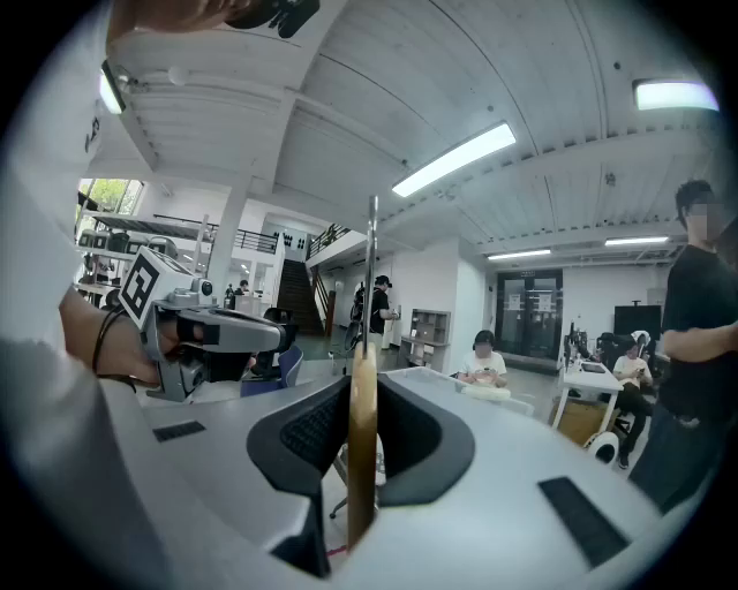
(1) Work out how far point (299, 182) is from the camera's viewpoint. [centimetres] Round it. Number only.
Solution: 221
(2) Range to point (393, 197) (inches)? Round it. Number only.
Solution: 96
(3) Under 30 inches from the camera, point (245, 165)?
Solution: no
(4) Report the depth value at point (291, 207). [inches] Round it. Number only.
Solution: 95
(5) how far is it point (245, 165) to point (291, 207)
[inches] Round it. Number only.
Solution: 36
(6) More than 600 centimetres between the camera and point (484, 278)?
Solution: no
